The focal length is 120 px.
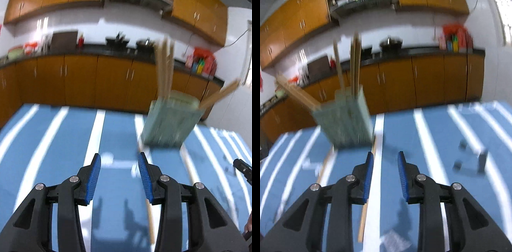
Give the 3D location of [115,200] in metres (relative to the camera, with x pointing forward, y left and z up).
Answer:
(0.194, 0.018, -0.142)

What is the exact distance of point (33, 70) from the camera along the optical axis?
39.65 inches

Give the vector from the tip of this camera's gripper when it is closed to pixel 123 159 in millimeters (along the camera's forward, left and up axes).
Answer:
(147, -2, -45)

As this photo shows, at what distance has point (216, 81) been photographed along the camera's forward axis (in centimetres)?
147.5

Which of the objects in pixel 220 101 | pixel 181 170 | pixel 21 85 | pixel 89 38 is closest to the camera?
pixel 181 170

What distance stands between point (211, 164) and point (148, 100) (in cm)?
128.3

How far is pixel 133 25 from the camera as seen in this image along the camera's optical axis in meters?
1.296

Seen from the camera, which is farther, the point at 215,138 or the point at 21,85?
the point at 21,85

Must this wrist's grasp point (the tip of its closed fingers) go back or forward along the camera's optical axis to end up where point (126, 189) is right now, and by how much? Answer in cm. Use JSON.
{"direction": "forward", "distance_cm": 8.8}

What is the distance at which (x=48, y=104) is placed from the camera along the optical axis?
1.342m

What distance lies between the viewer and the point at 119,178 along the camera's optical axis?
23.6 cm

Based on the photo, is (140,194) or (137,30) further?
(137,30)

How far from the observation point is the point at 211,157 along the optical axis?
33.5 cm

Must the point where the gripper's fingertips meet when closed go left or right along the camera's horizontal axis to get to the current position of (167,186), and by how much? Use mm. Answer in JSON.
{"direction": "right", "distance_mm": 35}

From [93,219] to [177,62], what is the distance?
218.7 centimetres

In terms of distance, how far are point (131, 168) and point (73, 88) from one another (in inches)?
51.54

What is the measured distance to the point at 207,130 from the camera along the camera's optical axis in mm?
467

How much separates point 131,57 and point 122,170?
1.226 m

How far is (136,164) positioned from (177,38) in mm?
2086

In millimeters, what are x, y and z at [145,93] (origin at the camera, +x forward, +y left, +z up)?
(1442, -244, 398)

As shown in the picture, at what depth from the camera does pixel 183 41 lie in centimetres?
146.1

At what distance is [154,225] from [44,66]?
1.576 meters

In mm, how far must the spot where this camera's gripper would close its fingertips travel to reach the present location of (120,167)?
141

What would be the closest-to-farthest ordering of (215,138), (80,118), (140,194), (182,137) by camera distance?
1. (140,194)
2. (182,137)
3. (80,118)
4. (215,138)

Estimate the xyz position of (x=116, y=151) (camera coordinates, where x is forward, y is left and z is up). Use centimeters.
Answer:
(29.1, 2.2, -6.4)

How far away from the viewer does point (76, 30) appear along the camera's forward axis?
1.208 metres
